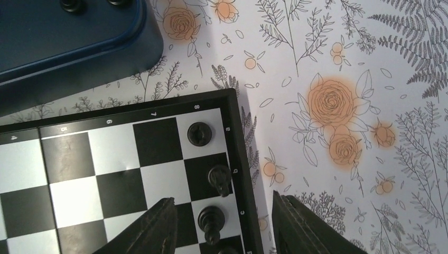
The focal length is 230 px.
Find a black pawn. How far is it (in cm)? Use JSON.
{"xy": [210, 218], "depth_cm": 16.1}
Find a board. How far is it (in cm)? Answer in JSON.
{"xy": [92, 164], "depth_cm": 16.0}
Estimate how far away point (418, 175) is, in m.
0.20
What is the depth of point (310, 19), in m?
0.19
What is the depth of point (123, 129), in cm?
16.2
